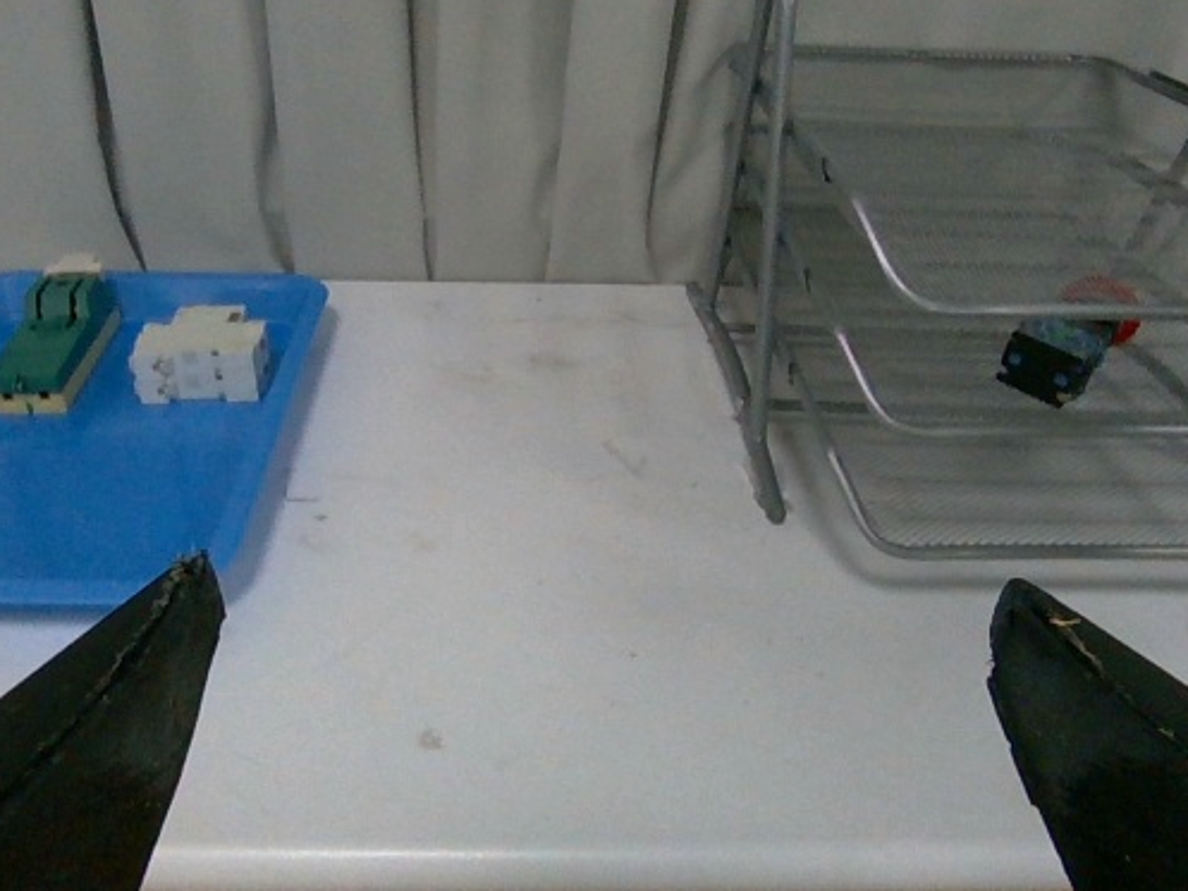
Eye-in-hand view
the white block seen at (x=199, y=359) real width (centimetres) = 8.3
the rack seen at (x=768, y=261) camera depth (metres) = 0.526
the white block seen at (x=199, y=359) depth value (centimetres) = 58.4
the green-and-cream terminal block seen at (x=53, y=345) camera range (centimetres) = 60.0
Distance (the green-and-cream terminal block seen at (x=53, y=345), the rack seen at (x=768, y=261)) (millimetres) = 438
